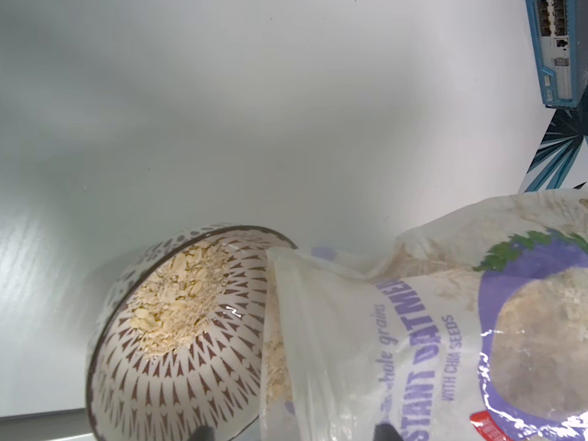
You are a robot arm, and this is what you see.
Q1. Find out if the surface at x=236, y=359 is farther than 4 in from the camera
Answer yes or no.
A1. Yes.

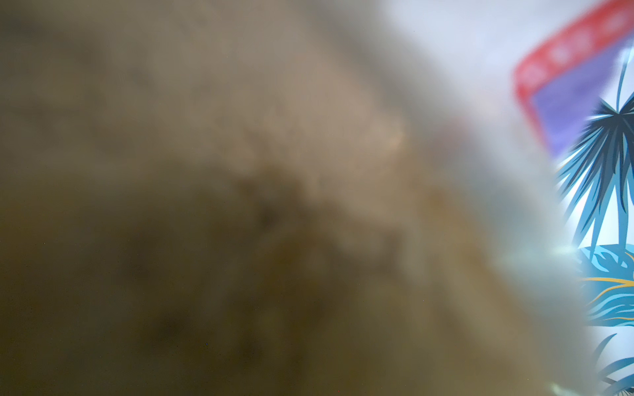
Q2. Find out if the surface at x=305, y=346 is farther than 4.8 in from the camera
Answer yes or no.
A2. No.

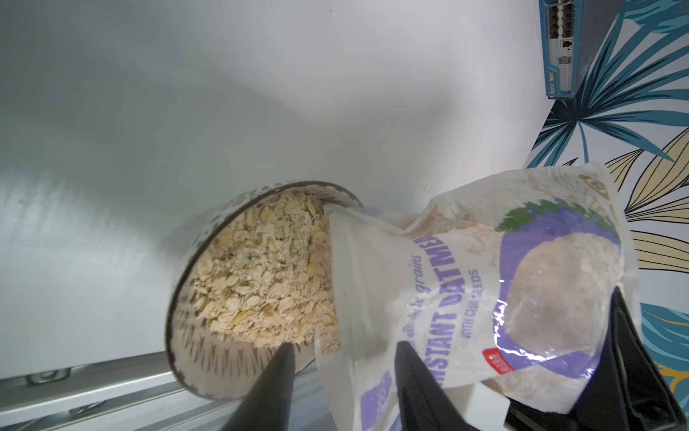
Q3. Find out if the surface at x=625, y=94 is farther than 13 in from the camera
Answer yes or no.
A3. Yes.

